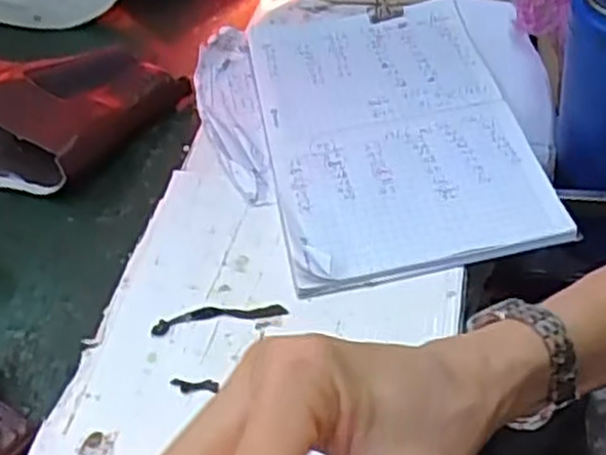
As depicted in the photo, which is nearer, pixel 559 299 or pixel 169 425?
pixel 559 299

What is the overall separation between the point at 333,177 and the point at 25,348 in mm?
257

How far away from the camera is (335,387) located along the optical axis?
244mm

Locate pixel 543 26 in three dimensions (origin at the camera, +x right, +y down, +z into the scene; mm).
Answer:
(214, -179, 662)

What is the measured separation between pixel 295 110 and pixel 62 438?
1.040 ft

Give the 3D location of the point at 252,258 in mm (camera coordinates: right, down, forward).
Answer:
(-36, 22, 566)

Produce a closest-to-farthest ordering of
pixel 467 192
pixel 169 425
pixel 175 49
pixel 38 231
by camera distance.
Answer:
pixel 169 425 < pixel 467 192 < pixel 38 231 < pixel 175 49

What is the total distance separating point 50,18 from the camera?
88.0 cm

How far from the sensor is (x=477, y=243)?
54.2 cm

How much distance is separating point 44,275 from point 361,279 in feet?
0.86

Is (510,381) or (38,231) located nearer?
(510,381)

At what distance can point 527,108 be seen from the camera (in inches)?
25.65

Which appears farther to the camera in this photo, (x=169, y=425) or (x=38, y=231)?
(x=38, y=231)

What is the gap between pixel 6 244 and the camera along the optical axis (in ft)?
2.16

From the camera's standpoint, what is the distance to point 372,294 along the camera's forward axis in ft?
1.75

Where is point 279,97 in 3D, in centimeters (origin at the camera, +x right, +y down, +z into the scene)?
(-2.0, -11.4, 67.5)

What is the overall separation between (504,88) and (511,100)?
1.4 cm

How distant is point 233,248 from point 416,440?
33.8cm

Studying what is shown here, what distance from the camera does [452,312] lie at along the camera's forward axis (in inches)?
20.59

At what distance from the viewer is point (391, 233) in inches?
21.86

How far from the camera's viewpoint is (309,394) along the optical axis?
0.791ft

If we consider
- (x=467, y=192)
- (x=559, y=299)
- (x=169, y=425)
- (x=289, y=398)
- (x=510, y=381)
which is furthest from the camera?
(x=467, y=192)

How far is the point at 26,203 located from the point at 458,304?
387 mm
